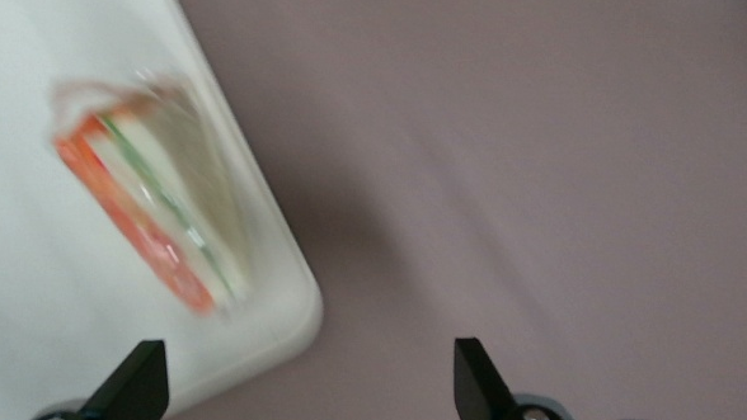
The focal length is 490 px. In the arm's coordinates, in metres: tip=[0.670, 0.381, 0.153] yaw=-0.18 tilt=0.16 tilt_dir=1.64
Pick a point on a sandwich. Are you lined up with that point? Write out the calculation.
Sandwich: pixel (156, 207)
Where the gripper would land: (342, 264)
Offset right in the image ≈ -0.086 m
Offset up in the image ≈ 0.041 m
Image right, in the arm's axes = (cos(yaw), sin(yaw)) = (cos(-0.18), sin(-0.18)) = (0.984, -0.179)
Image up, in the arm's axes = (-sin(yaw), cos(yaw)) = (0.179, 0.984)
Move = offset right · image right + offset up · image up = -0.086 · (0.984, -0.179) + 0.041 · (0.179, 0.984) = (-0.077, 0.056) m
New position = tip + move = (0.670, 0.381) + (-0.077, 0.056) = (0.593, 0.437) m
Length of the move = √((-0.077)² + 0.056²) = 0.095 m
Lined up (within 0.02 m)? 0.095 ≥ 0.02, so no
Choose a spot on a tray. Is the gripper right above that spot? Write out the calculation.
Tray: pixel (23, 24)
Where the gripper would land: (342, 264)
Offset right in the image ≈ -0.209 m
Offset up in the image ≈ 0.162 m
Image right, in the arm's axes = (cos(yaw), sin(yaw)) = (cos(-0.18), sin(-0.18)) = (0.984, -0.179)
Image up, in the arm's axes = (-sin(yaw), cos(yaw)) = (0.179, 0.984)
Move = offset right · image right + offset up · image up = -0.209 · (0.984, -0.179) + 0.162 · (0.179, 0.984) = (-0.177, 0.197) m
New position = tip + move = (0.670, 0.381) + (-0.177, 0.197) = (0.493, 0.578) m
Length of the move = √((-0.177)² + 0.197²) = 0.265 m
Lined up (within 0.02 m)? 0.265 ≥ 0.02, so no
